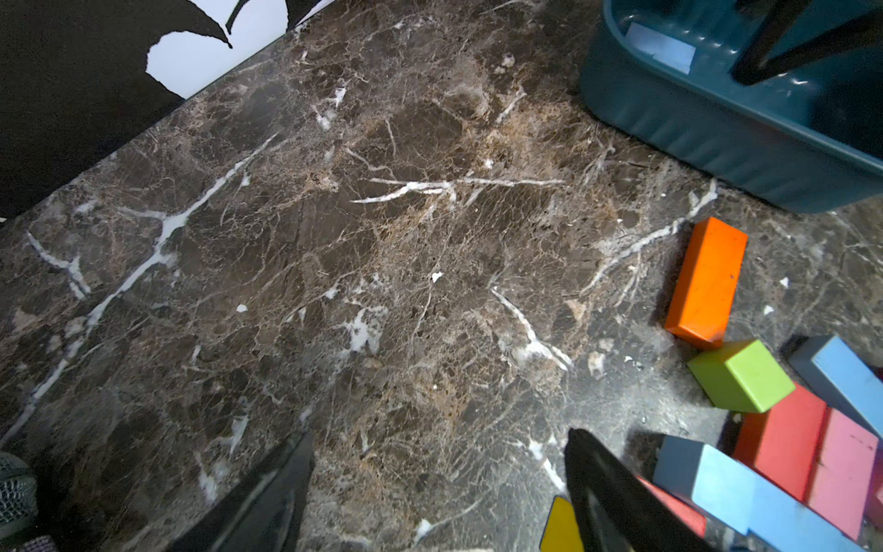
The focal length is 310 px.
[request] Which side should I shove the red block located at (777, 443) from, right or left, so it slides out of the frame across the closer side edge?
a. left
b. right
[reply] a.
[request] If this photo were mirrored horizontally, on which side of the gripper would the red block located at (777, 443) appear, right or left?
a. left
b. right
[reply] a.
